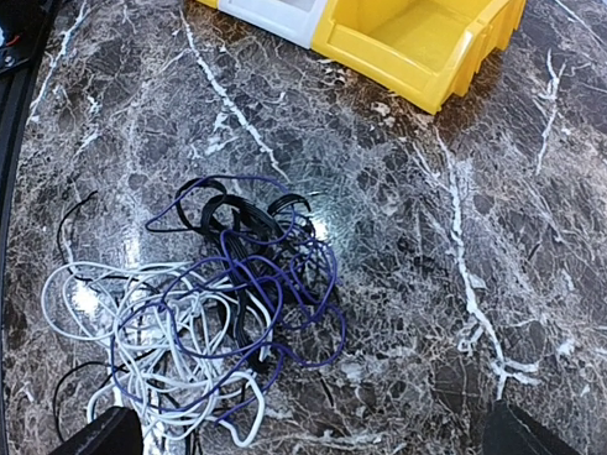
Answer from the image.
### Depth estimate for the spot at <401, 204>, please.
Close to 28.3 centimeters.

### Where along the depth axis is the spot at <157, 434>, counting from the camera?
It's roughly 22.3 centimeters from the lens.

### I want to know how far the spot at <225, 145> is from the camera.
Approximately 32.1 centimeters.

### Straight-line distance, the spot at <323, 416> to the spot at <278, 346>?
Somewhere around 4.9 centimeters.

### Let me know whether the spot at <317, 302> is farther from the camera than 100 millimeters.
Yes.

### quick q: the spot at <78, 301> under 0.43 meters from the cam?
Yes.

